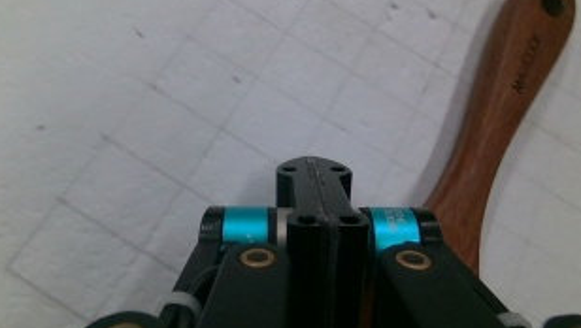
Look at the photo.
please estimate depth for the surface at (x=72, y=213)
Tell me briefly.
Maybe 3.9 inches.
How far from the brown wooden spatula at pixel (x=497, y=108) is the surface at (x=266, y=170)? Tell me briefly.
My estimate is 2.7 inches.
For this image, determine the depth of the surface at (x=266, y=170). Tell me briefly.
Somewhere near 4.5 inches.
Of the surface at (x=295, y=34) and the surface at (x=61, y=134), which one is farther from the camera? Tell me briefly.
The surface at (x=295, y=34) is the more distant one.
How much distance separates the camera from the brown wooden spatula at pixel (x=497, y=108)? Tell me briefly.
4.7 inches.
